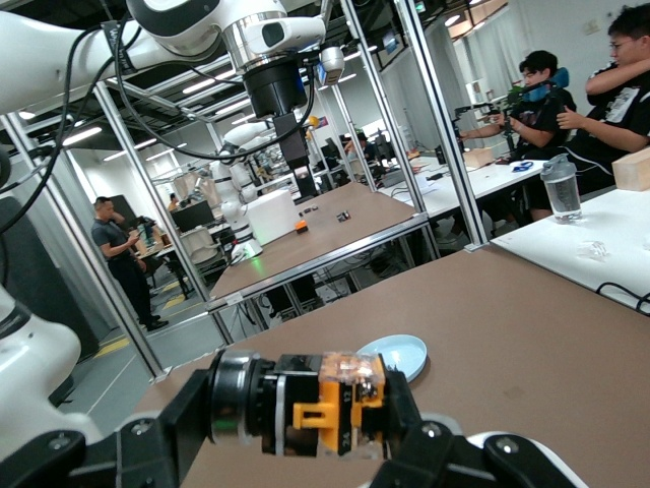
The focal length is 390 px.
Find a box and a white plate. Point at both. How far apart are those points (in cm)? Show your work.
Box: at (633, 167), depth ≈ 119.8 cm
White plate: at (402, 351), depth ≈ 87.7 cm
Difference across the image ≈ 90.8 cm
Depth difference = 119.8 - 87.7 = 32.1 cm
Straight-line distance = sqrt(difference across the image^2 + depth difference^2) = sqrt(90.8^2 + 32.1^2) = 96.3 cm
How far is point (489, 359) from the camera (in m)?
0.758
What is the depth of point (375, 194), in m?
2.933
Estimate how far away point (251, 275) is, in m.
2.110
